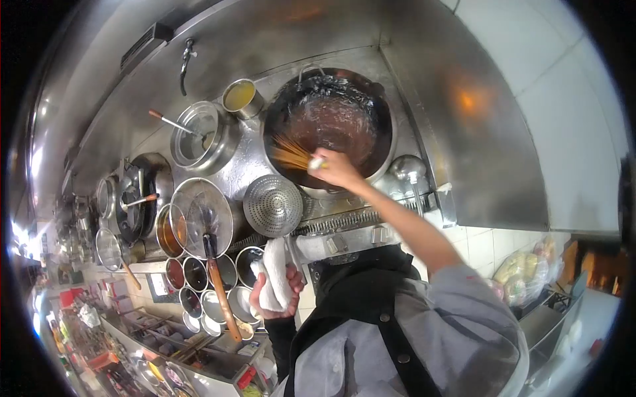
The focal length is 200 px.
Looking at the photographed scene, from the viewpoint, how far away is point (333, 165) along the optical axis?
0.496 m

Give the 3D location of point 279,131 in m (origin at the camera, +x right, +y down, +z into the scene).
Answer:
(-0.163, -0.273, 0.720)

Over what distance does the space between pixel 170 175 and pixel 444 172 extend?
4.517 ft

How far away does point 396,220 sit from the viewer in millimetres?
423

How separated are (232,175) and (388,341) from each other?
0.906m

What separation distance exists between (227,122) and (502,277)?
2258 millimetres

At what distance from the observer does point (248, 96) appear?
2.753ft

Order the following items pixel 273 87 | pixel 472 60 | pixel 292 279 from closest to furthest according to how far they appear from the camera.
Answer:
pixel 292 279, pixel 472 60, pixel 273 87

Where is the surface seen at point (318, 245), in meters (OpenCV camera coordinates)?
(-0.017, 0.157, 0.748)

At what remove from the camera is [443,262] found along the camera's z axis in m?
0.343

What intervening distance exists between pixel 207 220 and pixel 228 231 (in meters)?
0.112

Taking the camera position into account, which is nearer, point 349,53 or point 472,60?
point 472,60

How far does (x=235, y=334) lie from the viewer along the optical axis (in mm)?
593

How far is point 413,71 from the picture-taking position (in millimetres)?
691

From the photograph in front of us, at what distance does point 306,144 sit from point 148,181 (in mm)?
896

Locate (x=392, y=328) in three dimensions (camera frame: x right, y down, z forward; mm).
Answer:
(90, 165, 220)

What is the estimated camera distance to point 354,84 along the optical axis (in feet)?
2.149

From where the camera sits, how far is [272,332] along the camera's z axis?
14.52 inches

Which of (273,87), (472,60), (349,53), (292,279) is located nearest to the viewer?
(292,279)

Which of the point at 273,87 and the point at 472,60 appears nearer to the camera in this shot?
the point at 472,60

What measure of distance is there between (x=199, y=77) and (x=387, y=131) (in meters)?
1.027

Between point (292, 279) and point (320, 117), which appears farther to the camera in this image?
point (320, 117)

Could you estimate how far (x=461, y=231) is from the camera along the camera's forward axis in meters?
1.411
